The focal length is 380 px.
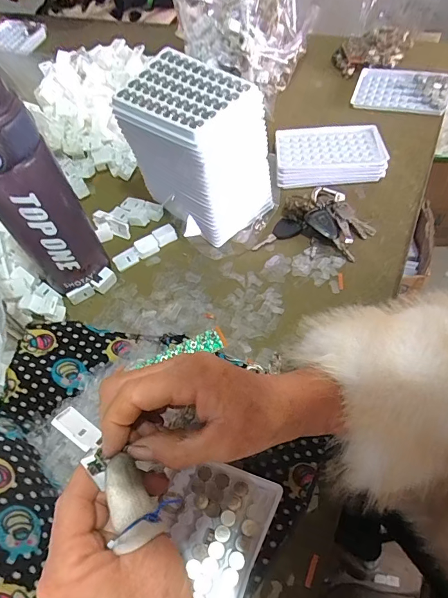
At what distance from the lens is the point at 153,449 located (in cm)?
21.6

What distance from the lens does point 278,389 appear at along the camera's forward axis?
23.9 cm

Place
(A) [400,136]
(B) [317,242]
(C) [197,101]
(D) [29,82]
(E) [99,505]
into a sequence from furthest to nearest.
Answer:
(D) [29,82] → (A) [400,136] → (B) [317,242] → (C) [197,101] → (E) [99,505]

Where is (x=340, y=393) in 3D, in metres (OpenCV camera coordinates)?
(0.077, 0.064, 0.243)

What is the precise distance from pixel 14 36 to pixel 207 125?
0.716m

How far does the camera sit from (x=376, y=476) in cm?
24.5

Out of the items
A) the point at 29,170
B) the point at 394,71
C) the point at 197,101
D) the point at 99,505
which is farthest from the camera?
the point at 394,71

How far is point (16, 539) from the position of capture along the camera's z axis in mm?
247

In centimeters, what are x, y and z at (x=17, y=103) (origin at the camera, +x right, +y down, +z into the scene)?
(-15.8, -14.5, 32.9)

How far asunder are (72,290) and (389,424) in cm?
34.4

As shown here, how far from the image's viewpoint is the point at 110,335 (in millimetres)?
381

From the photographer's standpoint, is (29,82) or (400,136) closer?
(400,136)

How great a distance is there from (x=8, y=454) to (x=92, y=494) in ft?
0.399

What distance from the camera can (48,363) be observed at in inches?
14.13

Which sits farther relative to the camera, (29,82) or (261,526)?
(29,82)

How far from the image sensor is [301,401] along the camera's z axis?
0.777 feet

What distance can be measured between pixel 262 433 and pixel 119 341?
0.669 ft

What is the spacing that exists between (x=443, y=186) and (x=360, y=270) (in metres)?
0.914

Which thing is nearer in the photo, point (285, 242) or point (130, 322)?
point (130, 322)

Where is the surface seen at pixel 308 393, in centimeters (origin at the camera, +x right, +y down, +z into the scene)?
(5.6, 6.3, 24.4)

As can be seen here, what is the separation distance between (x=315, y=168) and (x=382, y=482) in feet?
1.203

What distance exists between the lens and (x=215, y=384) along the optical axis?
21.1 cm

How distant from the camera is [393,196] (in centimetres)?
47.3
